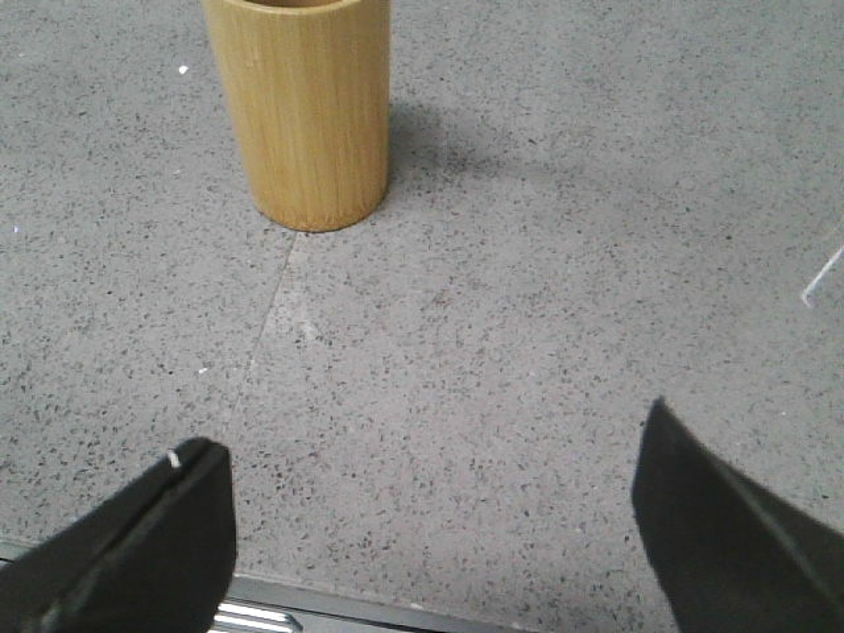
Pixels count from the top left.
jaw tips to the bamboo holder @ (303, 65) forward along the gripper's pointing direction:
19 centimeters
the bamboo holder lateral offset from the fingertips:
left by 5 centimeters
the bamboo holder up/down offset (gripper frame):
up by 7 centimeters
